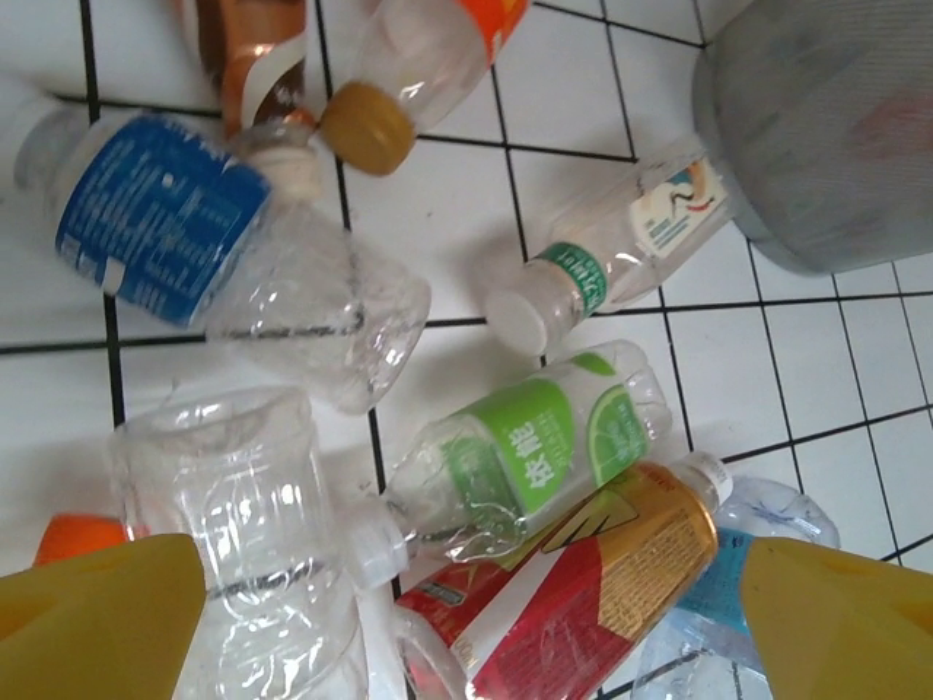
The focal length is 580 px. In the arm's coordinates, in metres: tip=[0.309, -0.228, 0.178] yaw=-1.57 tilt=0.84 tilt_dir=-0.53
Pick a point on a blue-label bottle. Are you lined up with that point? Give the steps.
Blue-label bottle: pixel (161, 219)
Where the gripper would land, going straight down: (306, 528)
Gap right in the picture ≈ -0.053 m
Gap up in the picture ≈ 0.094 m
Picture right, in the arm's axes = (cos(yaw), sin(yaw)) = (cos(-1.57), sin(-1.57)) = (0.001, -1.000)
Picture up, in the arm's axes = (-sin(yaw), cos(yaw)) = (1.000, 0.001)
Move = gap right * picture right + gap up * picture up = -0.053 * (0.001, -1.000) + 0.094 * (1.000, 0.001) = (0.094, 0.053) m
New position = tip + move = (0.309, -0.228) + (0.094, 0.053) = (0.403, -0.175) m
Distance to move = sqrt(0.094^2 + 0.053^2) = 0.108 m
Lined up (within 0.02 m)? 0.108 >= 0.02, so no
